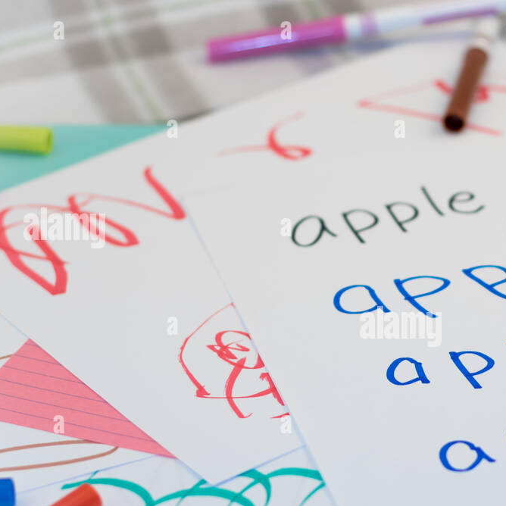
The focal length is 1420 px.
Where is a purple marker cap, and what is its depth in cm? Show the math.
Position in the image: (276, 39)
Edge pixels: (206, 51), (345, 28)
Size in the image = √((345 − 206)² + (51 − 28)²) = 141 px
Real size ≈ 7.1 cm
Distance from the camera = focal length × real size ÷ size in the image = 1420 × 7.1 ÷ 141 = 71.5 cm
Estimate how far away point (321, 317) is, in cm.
55.8
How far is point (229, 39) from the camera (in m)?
0.714
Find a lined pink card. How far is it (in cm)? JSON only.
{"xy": [53, 399], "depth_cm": 52.7}
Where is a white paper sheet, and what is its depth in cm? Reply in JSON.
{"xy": [163, 251], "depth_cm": 59.3}
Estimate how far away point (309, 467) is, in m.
0.502
